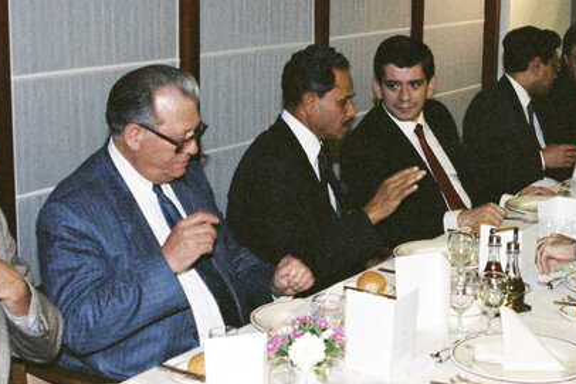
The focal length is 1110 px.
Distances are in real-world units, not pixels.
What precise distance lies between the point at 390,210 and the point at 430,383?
1.36m

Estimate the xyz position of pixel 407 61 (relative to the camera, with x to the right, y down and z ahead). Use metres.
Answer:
(0.46, -0.50, 4.26)

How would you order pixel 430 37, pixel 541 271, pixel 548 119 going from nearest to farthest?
pixel 541 271 → pixel 548 119 → pixel 430 37

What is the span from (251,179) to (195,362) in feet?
4.23

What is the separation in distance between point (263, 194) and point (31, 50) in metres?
0.98

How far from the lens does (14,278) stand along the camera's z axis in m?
2.60

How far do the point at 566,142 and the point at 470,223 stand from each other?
6.73 feet

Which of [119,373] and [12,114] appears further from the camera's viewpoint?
[12,114]

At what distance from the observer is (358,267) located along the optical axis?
13.4 ft

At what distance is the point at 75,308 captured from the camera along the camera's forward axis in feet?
9.45

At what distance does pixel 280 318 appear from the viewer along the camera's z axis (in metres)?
2.90

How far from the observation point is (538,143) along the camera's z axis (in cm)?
517

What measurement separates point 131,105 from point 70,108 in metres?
1.11

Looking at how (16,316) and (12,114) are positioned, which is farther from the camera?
(12,114)

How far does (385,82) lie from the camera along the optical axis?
14.2ft

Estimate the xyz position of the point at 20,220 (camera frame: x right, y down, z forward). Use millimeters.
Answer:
(-925, 99, 3945)

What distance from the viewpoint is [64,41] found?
160 inches

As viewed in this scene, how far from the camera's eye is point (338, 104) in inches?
148

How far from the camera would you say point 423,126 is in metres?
4.49

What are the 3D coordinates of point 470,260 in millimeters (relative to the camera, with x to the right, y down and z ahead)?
(501, 187, 3015)

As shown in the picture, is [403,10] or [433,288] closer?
[433,288]

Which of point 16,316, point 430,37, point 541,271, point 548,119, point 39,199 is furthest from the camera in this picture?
point 430,37

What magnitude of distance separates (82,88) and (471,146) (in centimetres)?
178
